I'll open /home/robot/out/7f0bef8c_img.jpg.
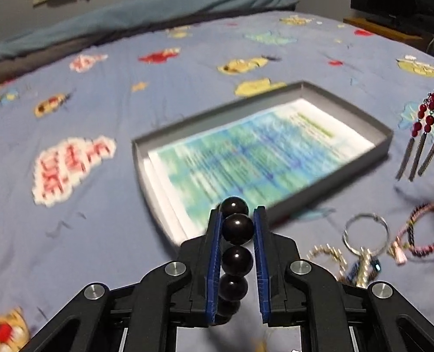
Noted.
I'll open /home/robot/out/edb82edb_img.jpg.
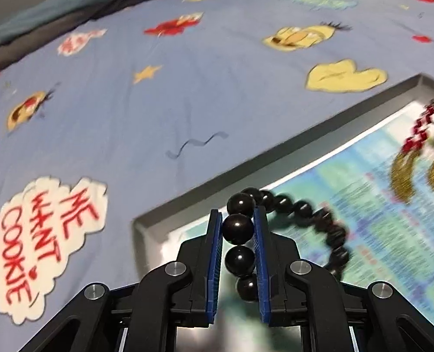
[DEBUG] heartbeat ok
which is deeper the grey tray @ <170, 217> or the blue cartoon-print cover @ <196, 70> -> blue cartoon-print cover
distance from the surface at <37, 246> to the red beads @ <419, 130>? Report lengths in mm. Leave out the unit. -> 361
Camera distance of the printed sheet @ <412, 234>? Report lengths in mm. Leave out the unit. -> 143
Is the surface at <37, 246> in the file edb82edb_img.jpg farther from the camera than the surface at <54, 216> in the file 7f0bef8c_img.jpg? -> No.
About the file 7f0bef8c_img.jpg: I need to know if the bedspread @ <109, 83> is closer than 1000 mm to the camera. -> Yes.
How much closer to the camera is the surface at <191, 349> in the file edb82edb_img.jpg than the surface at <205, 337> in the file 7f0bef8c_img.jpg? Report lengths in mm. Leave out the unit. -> 53
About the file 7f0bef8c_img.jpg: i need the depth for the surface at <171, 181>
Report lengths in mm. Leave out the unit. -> 323
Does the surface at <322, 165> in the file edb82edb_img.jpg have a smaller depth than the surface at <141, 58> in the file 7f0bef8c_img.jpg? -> Yes.
